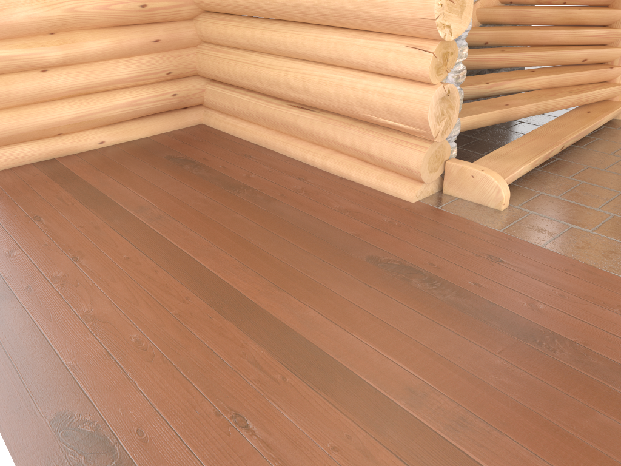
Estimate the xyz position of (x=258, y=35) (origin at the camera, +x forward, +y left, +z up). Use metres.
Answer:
(4.94, 0.48, 1.81)

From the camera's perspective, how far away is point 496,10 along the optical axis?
19.1ft

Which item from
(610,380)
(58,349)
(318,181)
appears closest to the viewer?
(610,380)

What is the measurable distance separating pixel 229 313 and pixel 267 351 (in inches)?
15.5

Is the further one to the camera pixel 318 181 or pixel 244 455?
pixel 318 181

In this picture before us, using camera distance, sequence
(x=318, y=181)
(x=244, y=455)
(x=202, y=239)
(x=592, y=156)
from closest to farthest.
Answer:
(x=244, y=455)
(x=202, y=239)
(x=318, y=181)
(x=592, y=156)

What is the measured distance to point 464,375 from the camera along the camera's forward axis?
2462 mm

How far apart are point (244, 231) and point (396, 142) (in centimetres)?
138

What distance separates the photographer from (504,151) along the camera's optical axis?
4.52m

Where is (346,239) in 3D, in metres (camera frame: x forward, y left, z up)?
(3.64, -0.24, -0.04)

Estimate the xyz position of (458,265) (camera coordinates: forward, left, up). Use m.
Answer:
(3.31, -0.91, -0.20)

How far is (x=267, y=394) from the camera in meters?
2.39

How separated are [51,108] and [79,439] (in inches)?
150

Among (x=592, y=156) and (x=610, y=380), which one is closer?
(x=610, y=380)

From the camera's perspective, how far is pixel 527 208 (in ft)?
13.1

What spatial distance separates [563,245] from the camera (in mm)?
3496

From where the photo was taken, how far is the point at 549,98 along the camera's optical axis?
5115 millimetres

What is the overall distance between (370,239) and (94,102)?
3311mm

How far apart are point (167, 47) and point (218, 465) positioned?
15.3 ft

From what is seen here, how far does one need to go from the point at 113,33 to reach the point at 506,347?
15.1 feet

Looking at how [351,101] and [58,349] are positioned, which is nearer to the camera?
[58,349]

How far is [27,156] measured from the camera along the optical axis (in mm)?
5056

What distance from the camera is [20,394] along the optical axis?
2.43 metres
